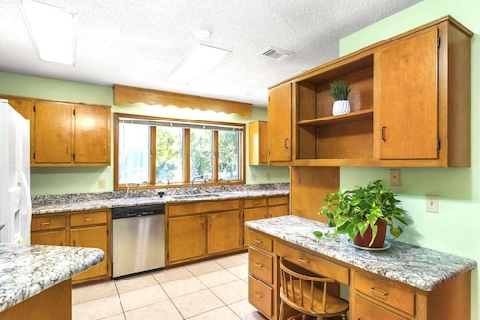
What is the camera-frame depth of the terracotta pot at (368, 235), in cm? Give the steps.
Edges: (352, 240), (385, 240)
True size across the view ≈ 21.0 cm
Size in the image = 385 - 352 = 33 px
Focal length ≈ 270 px
Depth = focal length × true size / size in the image = 270 × 21.0 / 33 = 171.8 cm
